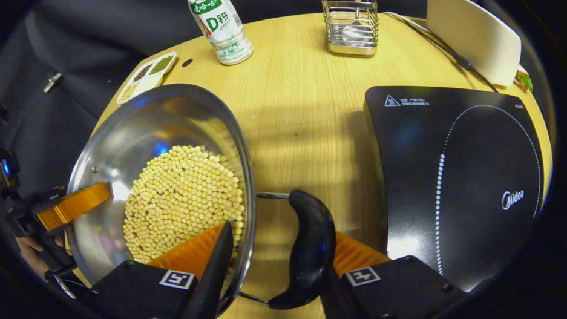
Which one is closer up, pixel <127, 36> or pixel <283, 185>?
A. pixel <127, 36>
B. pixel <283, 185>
B
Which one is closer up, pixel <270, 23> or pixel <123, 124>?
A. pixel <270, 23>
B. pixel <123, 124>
B
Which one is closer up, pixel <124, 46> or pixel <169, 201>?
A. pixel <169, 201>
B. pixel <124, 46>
A
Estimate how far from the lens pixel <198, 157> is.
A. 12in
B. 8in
B
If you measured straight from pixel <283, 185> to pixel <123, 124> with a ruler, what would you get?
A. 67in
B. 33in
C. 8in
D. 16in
C
